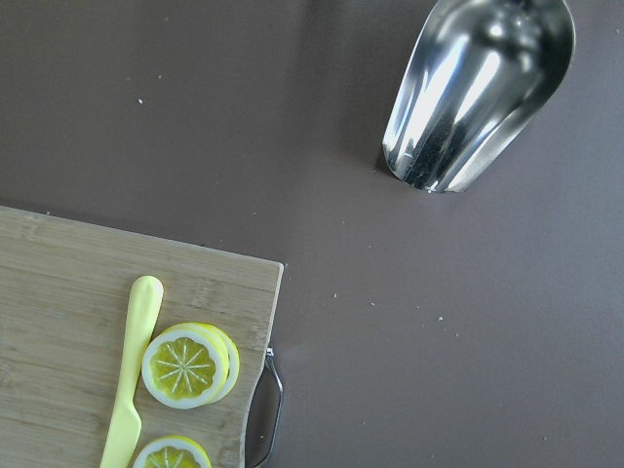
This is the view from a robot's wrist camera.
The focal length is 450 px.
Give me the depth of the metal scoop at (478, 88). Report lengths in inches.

The camera is 12.0 inches from the metal scoop at (478, 88).

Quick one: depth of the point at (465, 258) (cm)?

Close to 33.6 centimeters.

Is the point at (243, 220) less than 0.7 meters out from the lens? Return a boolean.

true

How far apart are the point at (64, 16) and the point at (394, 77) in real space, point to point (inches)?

I get 9.9 inches.

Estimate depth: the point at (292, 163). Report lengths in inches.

The point at (292, 163) sits about 13.3 inches away.

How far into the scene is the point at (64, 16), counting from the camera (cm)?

It's roughly 33.6 centimeters from the lens.

